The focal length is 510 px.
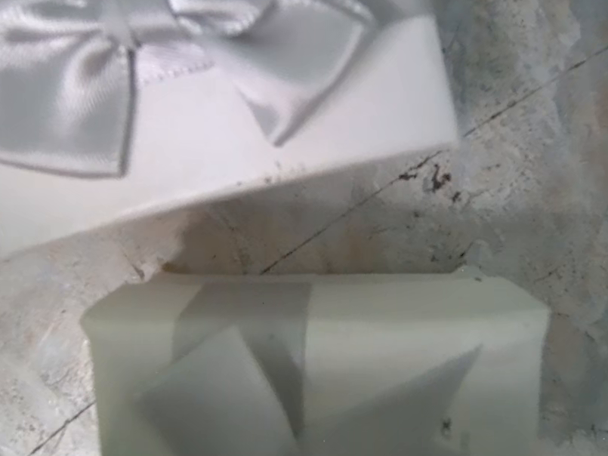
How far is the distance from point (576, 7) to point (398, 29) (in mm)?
60

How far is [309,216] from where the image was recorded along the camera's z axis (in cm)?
11.4

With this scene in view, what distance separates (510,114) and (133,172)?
8.0 cm

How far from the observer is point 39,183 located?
78 millimetres

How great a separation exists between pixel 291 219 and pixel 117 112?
48 mm

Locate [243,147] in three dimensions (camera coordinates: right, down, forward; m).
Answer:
(-0.009, -0.011, 0.078)

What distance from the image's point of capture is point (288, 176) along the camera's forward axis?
78 millimetres

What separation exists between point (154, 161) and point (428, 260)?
65 mm

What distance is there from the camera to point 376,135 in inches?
3.05

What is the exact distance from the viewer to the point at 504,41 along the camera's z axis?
10.9cm

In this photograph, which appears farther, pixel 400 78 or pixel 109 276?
pixel 109 276

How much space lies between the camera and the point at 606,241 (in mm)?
115

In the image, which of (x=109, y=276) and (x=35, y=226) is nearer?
(x=35, y=226)

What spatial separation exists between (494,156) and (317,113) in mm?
55

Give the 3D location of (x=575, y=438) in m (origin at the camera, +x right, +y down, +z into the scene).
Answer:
(0.065, 0.047, 0.121)

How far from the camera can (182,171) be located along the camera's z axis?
79 millimetres

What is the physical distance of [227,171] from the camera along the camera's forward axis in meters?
0.08

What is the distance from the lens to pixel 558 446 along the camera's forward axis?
4.76 inches

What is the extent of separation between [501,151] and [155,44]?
7.6cm

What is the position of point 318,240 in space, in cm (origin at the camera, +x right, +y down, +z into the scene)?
(0.4, 0.3, 11.5)
